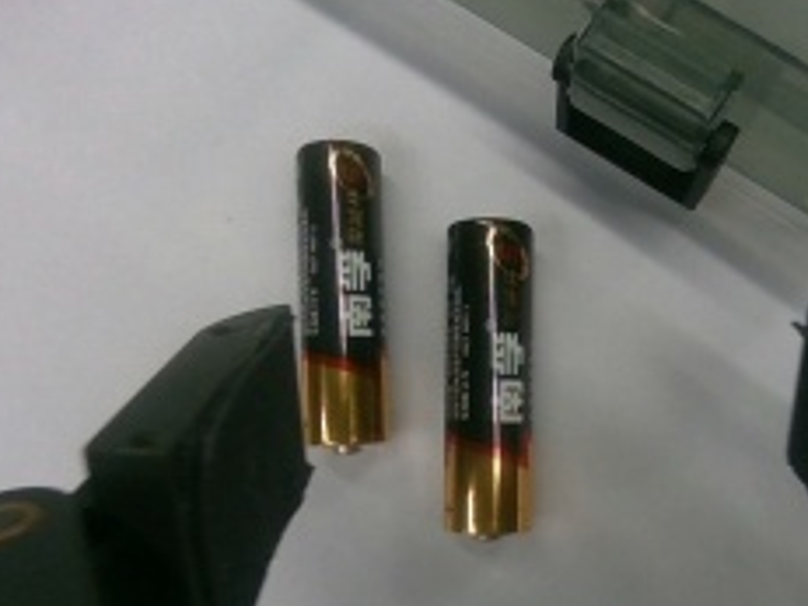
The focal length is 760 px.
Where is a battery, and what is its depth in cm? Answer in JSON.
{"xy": [491, 243], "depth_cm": 11.7}
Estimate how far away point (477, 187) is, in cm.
13.1
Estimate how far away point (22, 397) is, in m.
0.139
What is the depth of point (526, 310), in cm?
11.9
